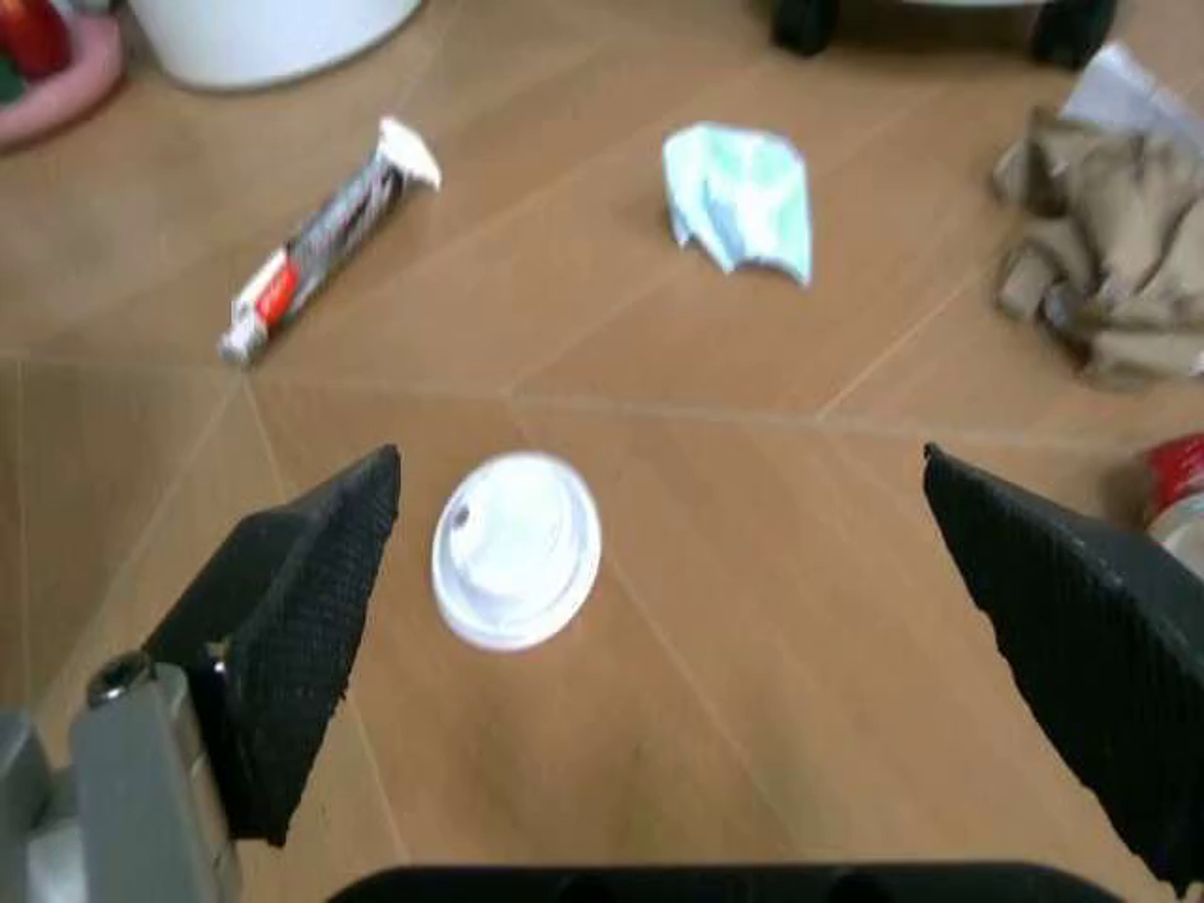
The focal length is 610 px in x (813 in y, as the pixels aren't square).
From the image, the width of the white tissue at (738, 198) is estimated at 0.109 m.
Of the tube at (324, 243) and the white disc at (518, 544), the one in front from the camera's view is the white disc.
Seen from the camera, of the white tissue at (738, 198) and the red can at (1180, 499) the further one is the white tissue.
